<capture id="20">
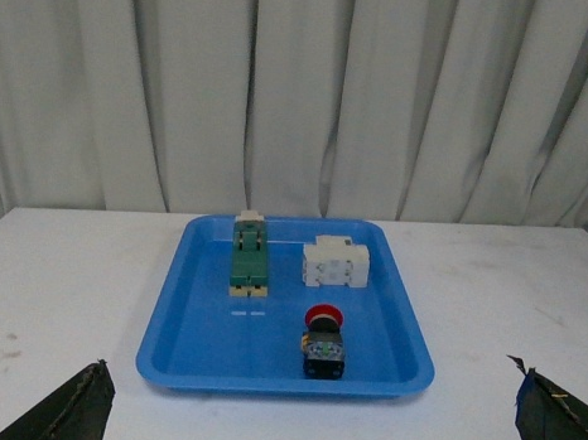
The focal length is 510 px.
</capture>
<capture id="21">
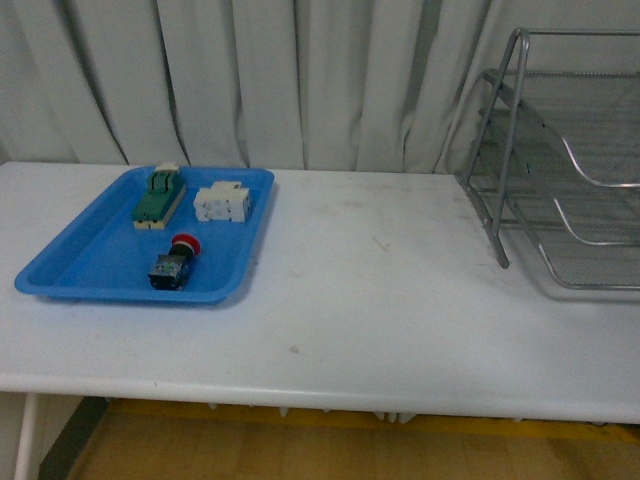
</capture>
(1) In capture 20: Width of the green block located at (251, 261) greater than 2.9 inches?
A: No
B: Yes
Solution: A
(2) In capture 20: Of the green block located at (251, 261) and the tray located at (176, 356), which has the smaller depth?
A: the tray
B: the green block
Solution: A
